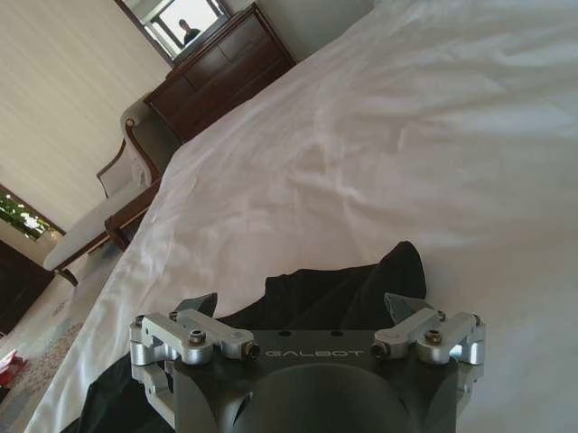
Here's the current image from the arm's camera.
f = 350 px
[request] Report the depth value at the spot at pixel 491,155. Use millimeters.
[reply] Depth: 390 mm.
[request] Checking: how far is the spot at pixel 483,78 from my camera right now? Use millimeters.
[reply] I'd say 488 mm.
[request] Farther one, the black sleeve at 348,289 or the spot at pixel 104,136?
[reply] The spot at pixel 104,136 is further away.
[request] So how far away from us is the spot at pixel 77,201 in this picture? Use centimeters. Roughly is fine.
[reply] Approximately 389 cm.
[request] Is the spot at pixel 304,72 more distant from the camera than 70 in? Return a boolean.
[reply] False
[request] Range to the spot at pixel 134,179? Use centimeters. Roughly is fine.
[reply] The camera is 330 cm from the spot at pixel 134,179.
